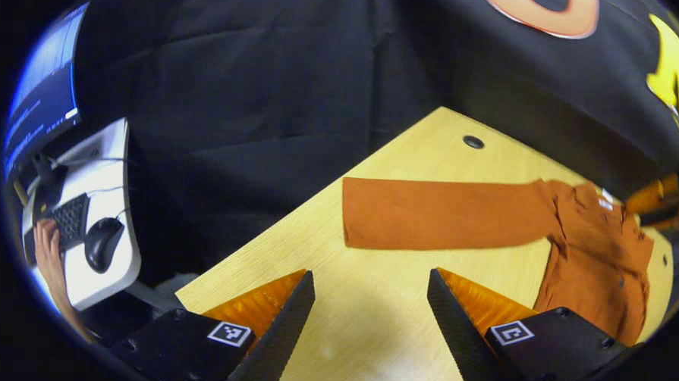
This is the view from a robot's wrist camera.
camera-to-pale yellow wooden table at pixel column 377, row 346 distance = 0.193 m
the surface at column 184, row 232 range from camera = 0.878 m
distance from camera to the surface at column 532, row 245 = 0.277 m
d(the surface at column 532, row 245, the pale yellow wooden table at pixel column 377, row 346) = 0.283 m
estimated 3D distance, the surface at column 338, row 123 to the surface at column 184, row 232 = 0.817 m
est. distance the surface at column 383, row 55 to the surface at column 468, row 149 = 0.388 m
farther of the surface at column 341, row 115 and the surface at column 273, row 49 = The surface at column 341, row 115
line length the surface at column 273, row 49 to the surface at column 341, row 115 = 0.307 m
